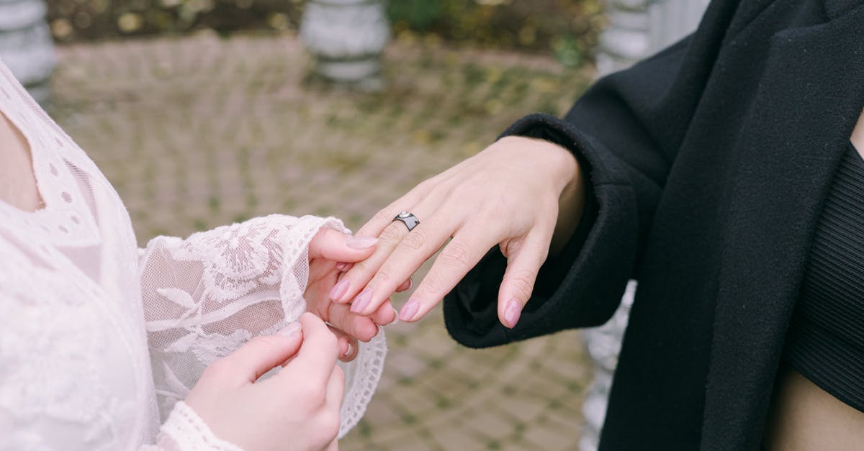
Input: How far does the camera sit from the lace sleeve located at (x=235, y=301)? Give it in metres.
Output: 0.73 metres.
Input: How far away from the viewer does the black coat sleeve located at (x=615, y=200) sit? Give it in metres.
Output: 0.77 metres.
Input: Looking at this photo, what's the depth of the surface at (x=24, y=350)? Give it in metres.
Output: 0.56 metres.
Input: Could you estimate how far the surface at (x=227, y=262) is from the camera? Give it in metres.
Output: 0.73 metres.
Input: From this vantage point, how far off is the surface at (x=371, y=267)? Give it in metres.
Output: 0.70 metres.
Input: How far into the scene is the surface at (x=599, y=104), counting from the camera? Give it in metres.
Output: 0.86 metres.
